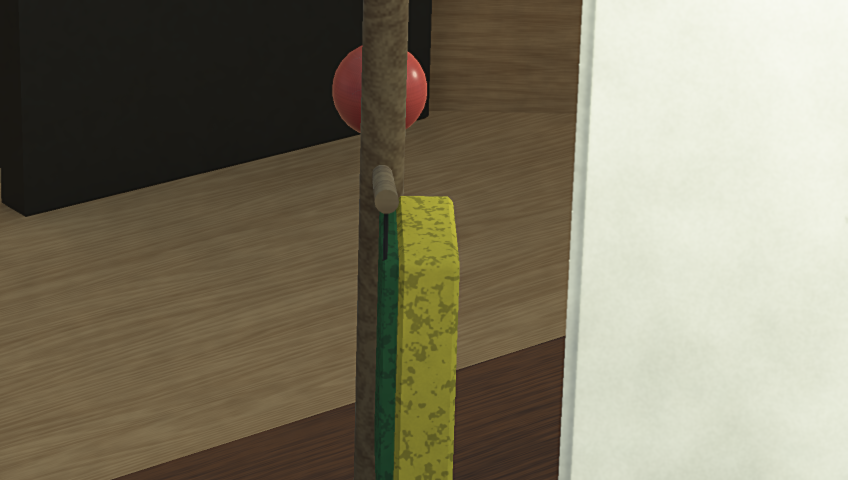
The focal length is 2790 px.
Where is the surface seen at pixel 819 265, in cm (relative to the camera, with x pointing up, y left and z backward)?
(-0.5, -8.4, -59.4)

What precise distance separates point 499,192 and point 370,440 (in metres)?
2.40

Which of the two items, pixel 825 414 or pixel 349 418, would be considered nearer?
pixel 825 414

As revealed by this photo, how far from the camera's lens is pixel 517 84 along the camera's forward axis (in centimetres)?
387.4

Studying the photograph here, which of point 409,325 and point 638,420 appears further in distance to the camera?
point 409,325

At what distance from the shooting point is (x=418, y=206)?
105.8cm

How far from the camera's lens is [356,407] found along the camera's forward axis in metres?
1.21

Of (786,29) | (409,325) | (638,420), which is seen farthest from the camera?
(409,325)

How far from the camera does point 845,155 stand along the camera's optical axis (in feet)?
1.92

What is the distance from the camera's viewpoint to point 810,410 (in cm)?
60.7

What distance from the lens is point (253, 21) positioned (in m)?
3.61

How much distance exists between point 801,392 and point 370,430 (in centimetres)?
61.3

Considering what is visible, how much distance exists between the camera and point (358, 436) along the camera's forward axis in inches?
47.76

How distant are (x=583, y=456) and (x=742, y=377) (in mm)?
42

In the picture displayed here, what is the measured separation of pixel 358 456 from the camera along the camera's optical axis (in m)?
1.22

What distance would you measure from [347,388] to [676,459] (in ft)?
7.99

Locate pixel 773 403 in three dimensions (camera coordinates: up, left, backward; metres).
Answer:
(-0.036, -0.076, -0.609)
